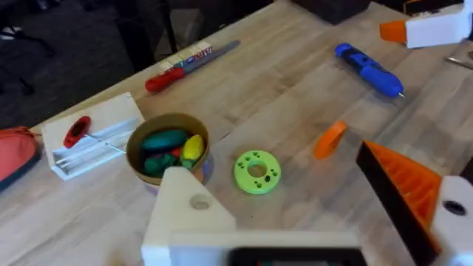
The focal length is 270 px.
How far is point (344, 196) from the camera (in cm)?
49.6
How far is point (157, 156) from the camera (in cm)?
49.4
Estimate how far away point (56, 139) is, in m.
0.520
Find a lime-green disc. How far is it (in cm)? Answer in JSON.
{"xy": [259, 184], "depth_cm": 49.5}
